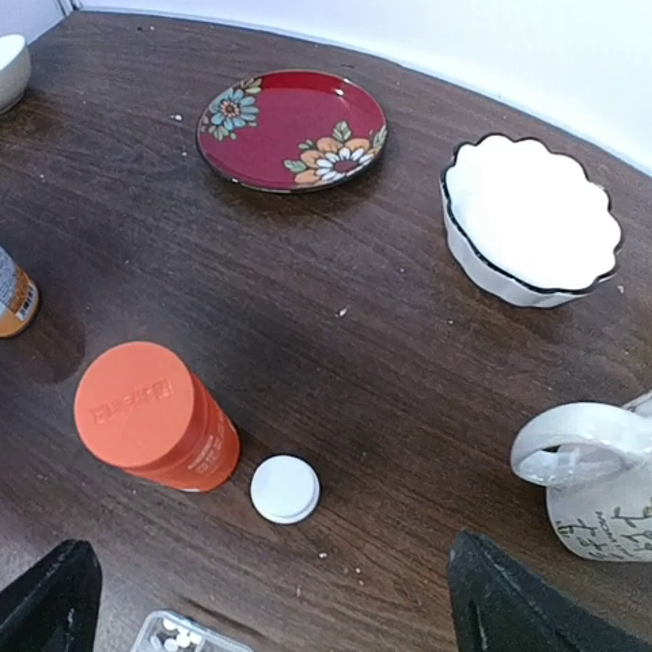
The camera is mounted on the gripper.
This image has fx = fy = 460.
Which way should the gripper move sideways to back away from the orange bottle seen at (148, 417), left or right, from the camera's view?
right
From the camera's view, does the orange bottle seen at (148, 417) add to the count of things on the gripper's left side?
yes
